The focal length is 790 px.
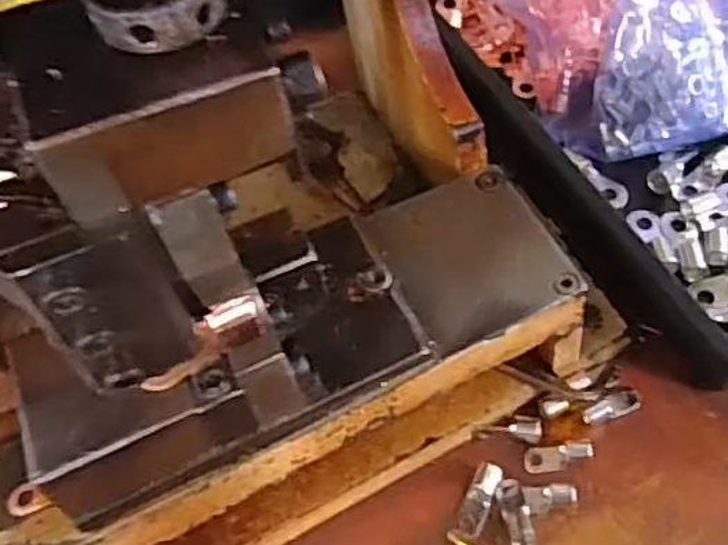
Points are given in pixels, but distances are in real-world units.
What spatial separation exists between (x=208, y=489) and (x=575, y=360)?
0.557 ft

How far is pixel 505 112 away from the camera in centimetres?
44.4

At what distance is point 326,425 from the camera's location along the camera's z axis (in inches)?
12.98

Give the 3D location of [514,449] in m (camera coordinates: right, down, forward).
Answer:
(0.076, 0.085, 0.392)

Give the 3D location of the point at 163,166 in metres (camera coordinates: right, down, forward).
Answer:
(-0.046, -0.027, 0.206)

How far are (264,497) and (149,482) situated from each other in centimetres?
8.7

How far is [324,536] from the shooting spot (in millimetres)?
385

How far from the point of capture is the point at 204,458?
0.314 meters

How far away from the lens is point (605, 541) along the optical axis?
360 millimetres

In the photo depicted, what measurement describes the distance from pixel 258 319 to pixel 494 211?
0.125 metres

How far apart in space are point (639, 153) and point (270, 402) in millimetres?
282

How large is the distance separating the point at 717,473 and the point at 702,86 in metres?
0.218

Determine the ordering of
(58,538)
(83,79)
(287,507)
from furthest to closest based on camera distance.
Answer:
1. (287,507)
2. (58,538)
3. (83,79)

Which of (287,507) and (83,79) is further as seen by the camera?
(287,507)

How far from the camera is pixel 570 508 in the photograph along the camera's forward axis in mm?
367

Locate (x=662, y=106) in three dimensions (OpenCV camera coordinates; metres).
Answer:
(0.177, -0.097, 0.433)

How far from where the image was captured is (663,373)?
15.70 inches

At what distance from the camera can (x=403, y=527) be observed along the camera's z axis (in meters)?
0.381

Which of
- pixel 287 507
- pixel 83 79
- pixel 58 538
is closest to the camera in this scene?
pixel 83 79

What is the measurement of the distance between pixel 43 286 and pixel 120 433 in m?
0.099

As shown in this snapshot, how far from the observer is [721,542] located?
35.1 centimetres

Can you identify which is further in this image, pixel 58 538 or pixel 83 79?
pixel 58 538
